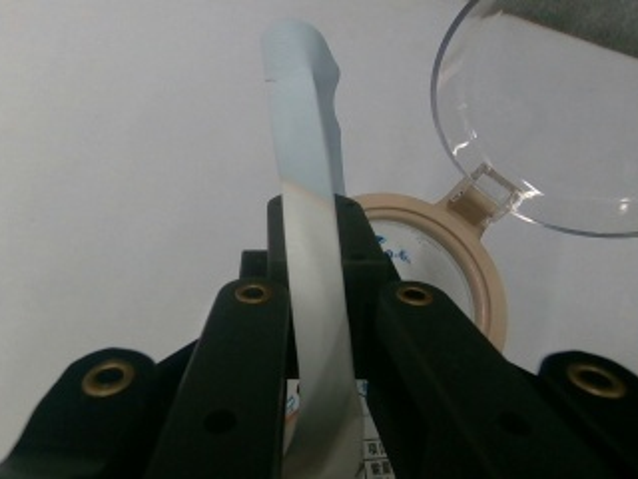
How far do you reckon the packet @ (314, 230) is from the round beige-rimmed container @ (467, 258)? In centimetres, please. 8.7 cm
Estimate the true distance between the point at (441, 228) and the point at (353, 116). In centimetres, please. 14.4 cm
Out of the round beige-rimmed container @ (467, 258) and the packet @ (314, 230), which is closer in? the packet
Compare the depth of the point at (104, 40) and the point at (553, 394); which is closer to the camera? the point at (553, 394)
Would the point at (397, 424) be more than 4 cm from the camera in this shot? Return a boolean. true
